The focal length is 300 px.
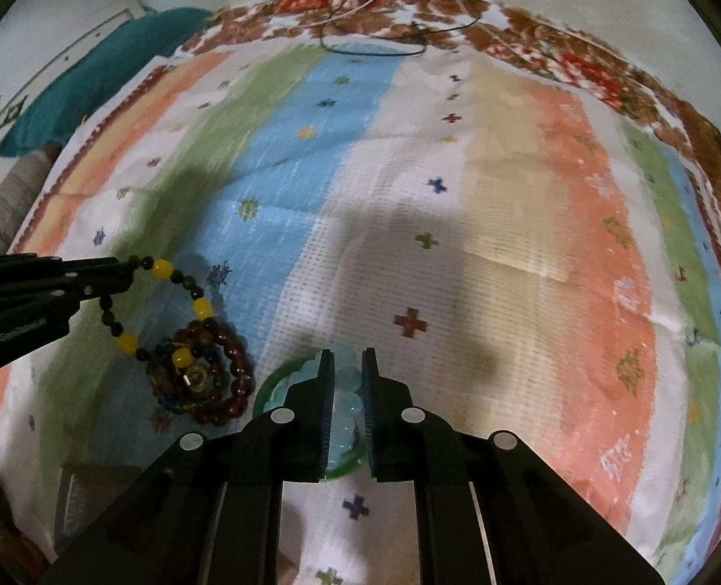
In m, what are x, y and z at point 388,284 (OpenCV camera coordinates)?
(0.018, -0.005, 0.187)

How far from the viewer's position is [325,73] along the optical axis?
1.045 ft

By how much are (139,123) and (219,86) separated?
152mm

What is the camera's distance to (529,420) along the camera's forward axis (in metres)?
0.148

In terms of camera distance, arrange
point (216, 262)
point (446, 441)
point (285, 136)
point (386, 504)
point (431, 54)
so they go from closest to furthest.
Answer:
point (446, 441) < point (386, 504) < point (216, 262) < point (285, 136) < point (431, 54)

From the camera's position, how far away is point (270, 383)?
16.4 centimetres

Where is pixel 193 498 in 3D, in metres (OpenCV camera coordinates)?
(-0.038, 0.047, 0.047)

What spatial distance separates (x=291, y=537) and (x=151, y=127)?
50.8 centimetres

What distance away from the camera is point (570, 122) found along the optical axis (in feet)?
0.911

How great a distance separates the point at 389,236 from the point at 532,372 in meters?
0.133

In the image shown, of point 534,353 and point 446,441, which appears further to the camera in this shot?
point 534,353

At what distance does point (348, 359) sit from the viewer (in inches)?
5.33

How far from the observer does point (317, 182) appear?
0.744ft

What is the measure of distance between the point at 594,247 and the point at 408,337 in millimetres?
188

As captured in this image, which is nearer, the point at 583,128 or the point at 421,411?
the point at 421,411

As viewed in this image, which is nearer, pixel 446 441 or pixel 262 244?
pixel 446 441

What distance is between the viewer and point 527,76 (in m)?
0.330

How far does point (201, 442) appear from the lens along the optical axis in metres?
0.062

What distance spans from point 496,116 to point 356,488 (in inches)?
14.54

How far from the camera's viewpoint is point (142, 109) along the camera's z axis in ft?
1.137

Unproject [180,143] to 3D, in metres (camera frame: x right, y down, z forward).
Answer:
(-0.217, -0.181, 0.277)

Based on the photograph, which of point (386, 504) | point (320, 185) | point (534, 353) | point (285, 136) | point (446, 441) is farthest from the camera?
point (285, 136)

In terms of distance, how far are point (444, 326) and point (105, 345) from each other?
0.262m
